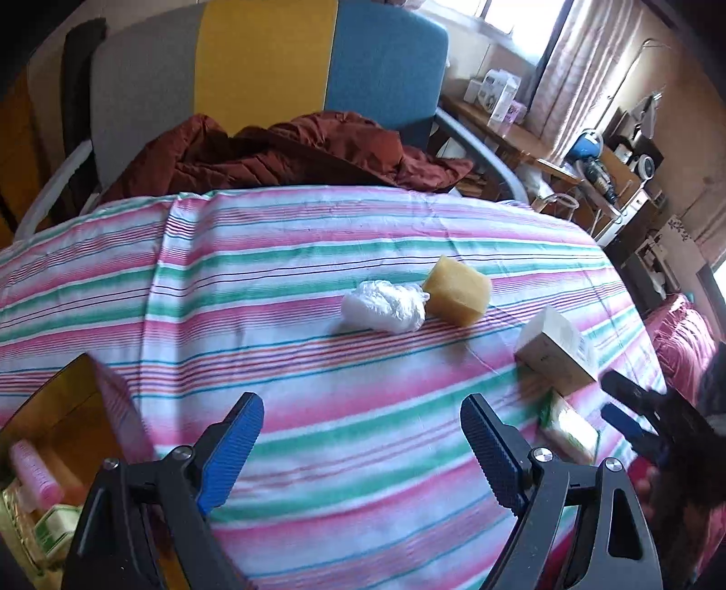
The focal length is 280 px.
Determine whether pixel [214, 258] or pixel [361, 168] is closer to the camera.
Pixel [214, 258].
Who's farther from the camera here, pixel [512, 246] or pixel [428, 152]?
Pixel [428, 152].
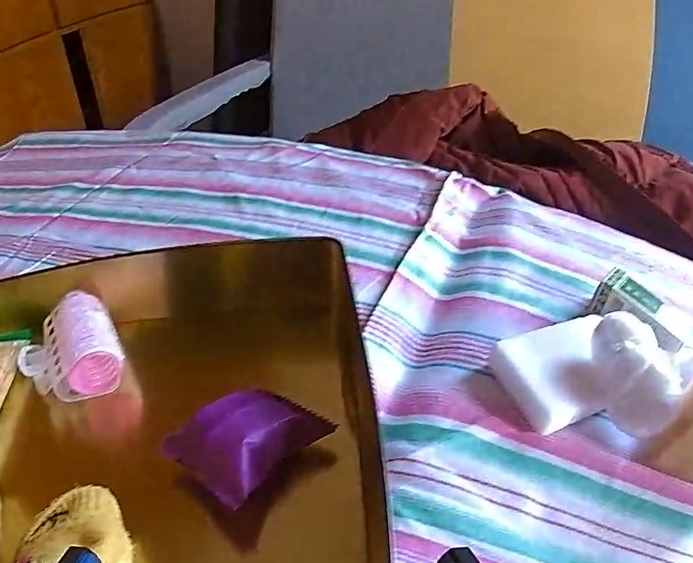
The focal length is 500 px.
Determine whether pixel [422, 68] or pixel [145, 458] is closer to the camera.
Pixel [145, 458].
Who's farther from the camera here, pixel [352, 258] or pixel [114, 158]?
Pixel [114, 158].
